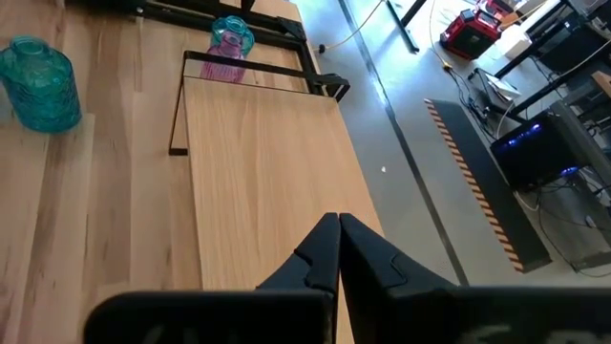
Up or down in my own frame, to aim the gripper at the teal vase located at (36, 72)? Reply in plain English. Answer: It's up.
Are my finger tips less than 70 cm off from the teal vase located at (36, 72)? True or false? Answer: true
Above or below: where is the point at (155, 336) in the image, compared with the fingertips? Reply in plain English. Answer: In the image, the point at (155, 336) is below the fingertips.
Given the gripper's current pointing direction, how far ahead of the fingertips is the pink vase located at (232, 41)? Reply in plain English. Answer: That'd be 36.1 cm.
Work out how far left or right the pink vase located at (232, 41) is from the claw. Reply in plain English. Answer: 11.9 cm to the left or so.
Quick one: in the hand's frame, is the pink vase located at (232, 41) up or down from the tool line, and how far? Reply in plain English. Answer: Move 7.4 cm up.
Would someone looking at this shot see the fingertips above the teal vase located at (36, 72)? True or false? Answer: False.
